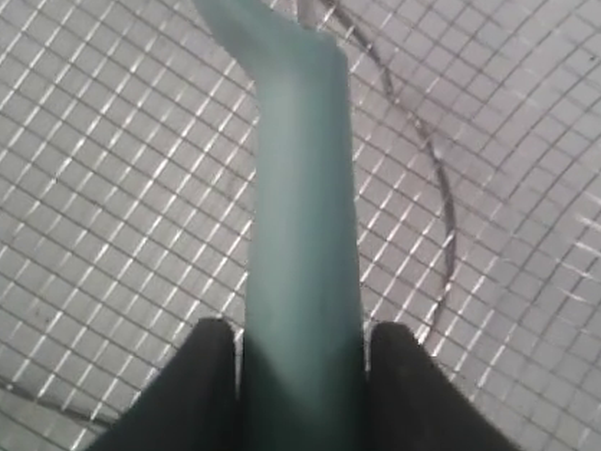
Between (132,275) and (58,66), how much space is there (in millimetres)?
55

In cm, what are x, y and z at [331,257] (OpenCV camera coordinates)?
(0.5, 0.5, 10.6)

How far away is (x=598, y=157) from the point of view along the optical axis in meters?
0.195

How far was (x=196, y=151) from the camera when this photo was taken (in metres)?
0.179

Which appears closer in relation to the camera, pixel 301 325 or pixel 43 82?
pixel 301 325

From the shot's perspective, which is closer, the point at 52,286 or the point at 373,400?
the point at 373,400

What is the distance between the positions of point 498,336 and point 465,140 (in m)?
0.054

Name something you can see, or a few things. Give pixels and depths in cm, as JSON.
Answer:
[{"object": "peeler", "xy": [295, 161], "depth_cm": 10.9}]

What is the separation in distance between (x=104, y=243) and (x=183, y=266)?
0.79 inches

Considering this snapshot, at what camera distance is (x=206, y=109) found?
0.587 feet

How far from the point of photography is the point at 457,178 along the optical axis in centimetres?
18.7

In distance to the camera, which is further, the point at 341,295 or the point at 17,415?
the point at 17,415

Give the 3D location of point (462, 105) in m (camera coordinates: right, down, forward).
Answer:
(0.042, -0.032, 0.185)

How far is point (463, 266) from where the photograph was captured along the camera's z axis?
0.618 ft

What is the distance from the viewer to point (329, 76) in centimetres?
11.3

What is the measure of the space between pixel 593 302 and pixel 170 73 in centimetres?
12.9

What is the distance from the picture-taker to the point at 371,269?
18.6 centimetres

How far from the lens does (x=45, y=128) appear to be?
173mm
